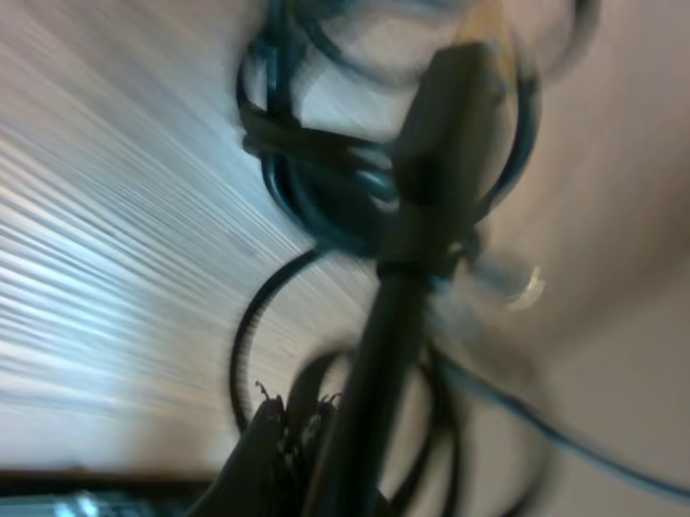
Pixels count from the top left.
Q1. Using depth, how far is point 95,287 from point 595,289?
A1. 26.2 inches

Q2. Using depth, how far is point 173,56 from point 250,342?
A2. 8.7 inches

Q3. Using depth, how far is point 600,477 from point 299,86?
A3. 34.2 inches

